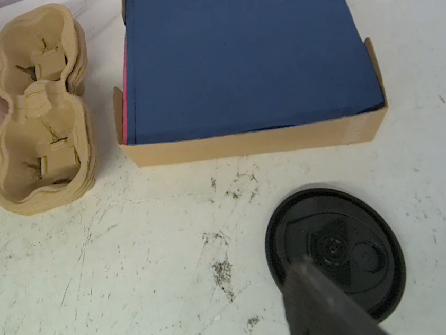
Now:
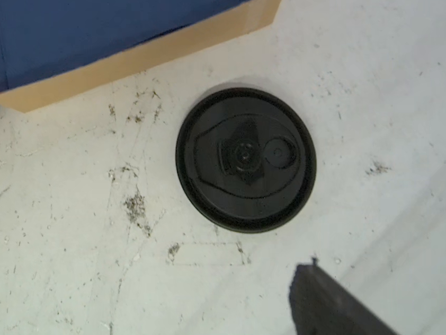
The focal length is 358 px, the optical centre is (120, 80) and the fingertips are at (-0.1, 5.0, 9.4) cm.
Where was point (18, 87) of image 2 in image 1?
[145, 144]
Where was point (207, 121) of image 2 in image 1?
[300, 211]
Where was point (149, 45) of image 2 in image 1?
[254, 135]
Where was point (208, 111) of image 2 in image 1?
[302, 203]
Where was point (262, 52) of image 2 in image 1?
[360, 163]
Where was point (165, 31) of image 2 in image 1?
[270, 126]
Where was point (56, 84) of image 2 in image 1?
[173, 149]
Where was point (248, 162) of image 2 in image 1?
[335, 257]
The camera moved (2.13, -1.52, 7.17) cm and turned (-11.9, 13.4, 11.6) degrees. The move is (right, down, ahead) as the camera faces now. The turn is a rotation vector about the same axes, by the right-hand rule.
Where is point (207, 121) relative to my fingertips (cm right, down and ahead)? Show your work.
Match in image 1: (300, 211)
Lens distortion: small, but non-square pixels can throw off triangulation
Depth by eye ≈ 23.8 cm
Right of the camera ≈ 5.8 cm
Down from the camera ≈ 2.5 cm
From the fingertips = (right, down, depth) - fingertips = (5.8, 2.5, 23.8) - (-0.1, 5.0, 9.4) = (5.9, -2.5, 14.4) cm
Between the fingers? no
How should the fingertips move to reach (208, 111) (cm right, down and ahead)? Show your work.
Match in image 1: (302, 203)
Lens distortion: small, but non-square pixels can throw off triangulation
Depth by eye ≈ 24.0 cm
Right of the camera ≈ 5.9 cm
Down from the camera ≈ 1.9 cm
From the fingertips = (right, down, depth) - fingertips = (5.9, 1.9, 24.0) - (-0.1, 5.0, 9.4) = (6.0, -3.1, 14.6) cm
Between the fingers? no
